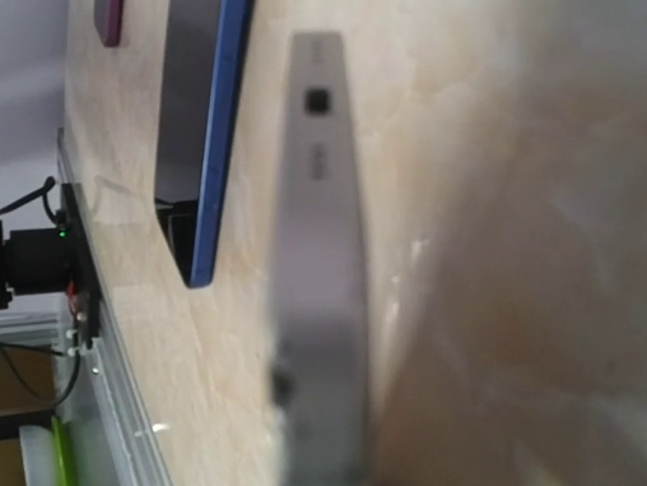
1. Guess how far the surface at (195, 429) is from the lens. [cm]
29.4 cm
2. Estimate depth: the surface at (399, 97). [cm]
13.5 cm
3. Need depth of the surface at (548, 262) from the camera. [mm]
102 mm
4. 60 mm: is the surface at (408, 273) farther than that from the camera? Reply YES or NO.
YES
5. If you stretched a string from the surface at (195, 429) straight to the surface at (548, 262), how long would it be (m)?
0.230 m
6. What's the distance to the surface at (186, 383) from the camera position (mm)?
300 mm
